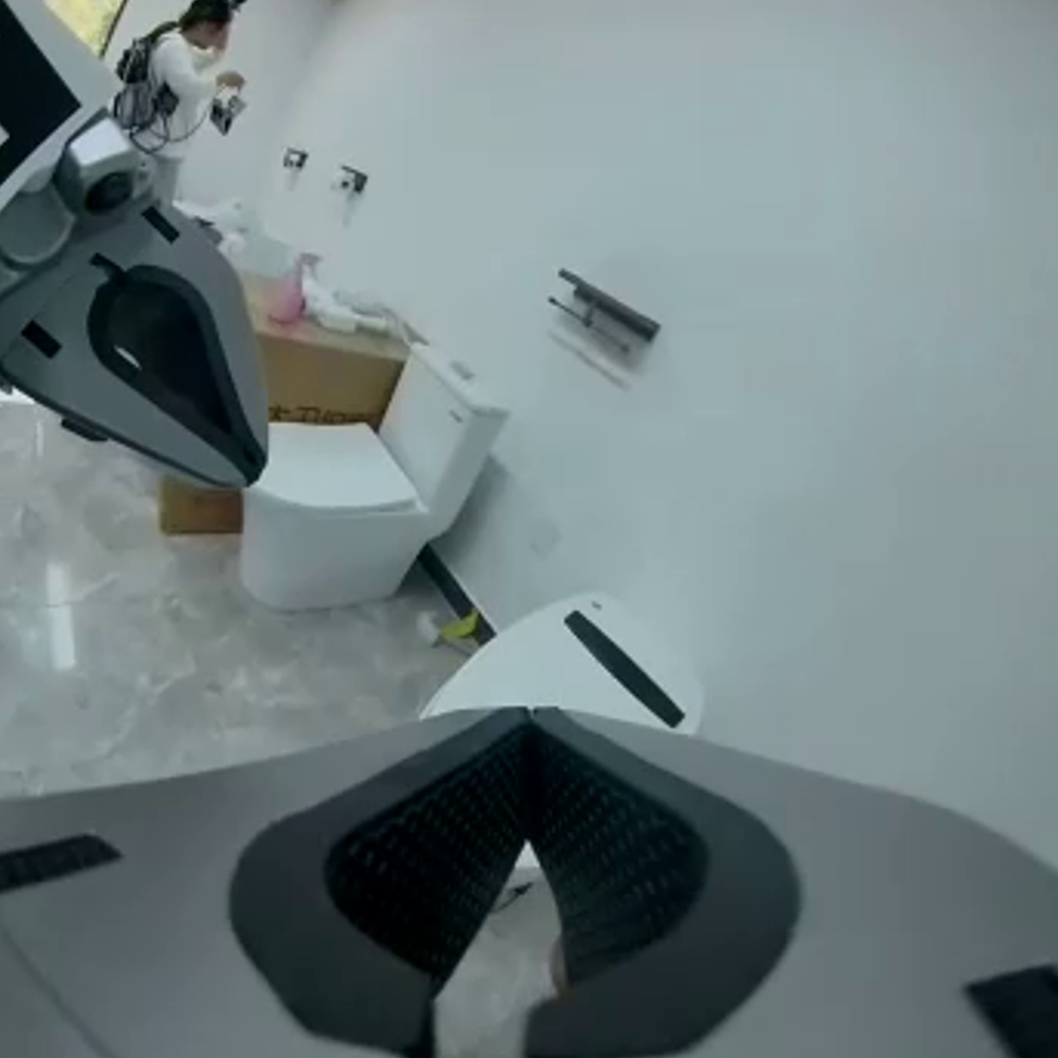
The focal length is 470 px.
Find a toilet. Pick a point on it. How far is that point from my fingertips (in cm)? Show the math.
Where the fingertips would meet: at (505, 701), depth ≈ 10.7 cm
Toilet: at (343, 507), depth ≈ 106.6 cm
Ahead = object depth - fingertip depth = 106.6 - 10.7 = 95.9 cm
Right of the fingertips ≈ -44.7 cm
Down from the fingertips ≈ 0.9 cm
Distance = sqrt(ahead^2 + right^2 + down^2) = sqrt(95.9^2 + (-44.7)^2 + 0.9^2) = 105.8 cm
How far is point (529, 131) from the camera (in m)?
1.384
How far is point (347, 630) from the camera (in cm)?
127.5
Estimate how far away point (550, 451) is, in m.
1.317
